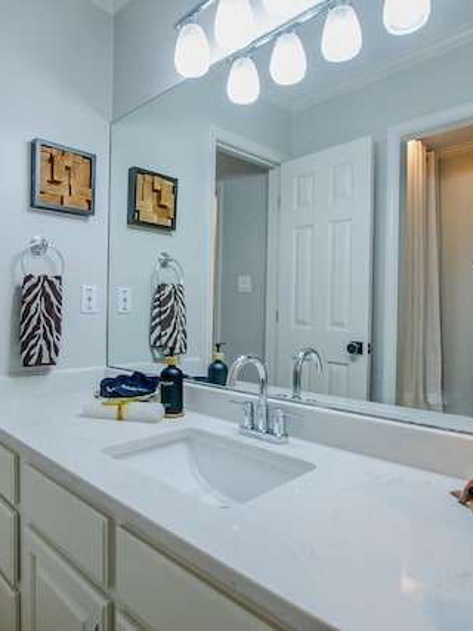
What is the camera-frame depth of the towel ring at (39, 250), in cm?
164.8
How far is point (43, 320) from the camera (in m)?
1.598
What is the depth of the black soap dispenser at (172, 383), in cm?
143.0
